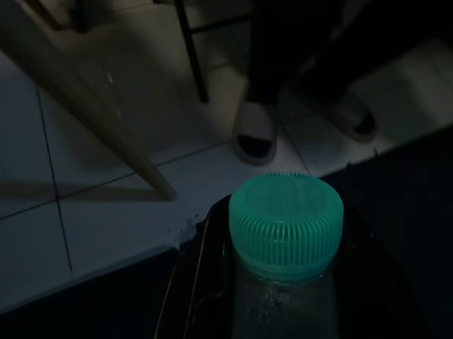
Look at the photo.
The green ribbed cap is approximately 2.5 cm in width.
